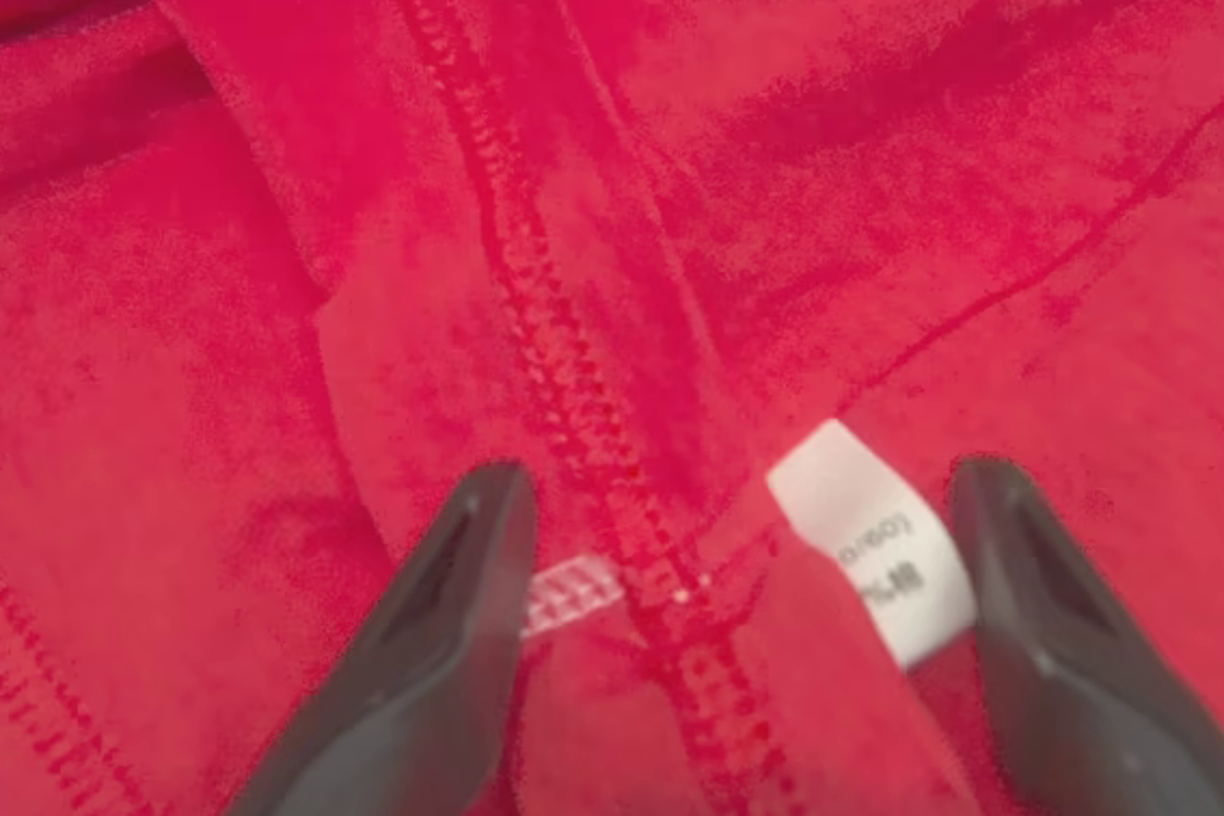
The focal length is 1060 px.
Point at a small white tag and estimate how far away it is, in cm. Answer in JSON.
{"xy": [860, 514], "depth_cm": 10.8}
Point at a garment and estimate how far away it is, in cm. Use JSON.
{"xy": [609, 29], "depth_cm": 12.6}
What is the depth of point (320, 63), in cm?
12.4
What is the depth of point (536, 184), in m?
0.118
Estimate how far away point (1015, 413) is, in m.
0.115
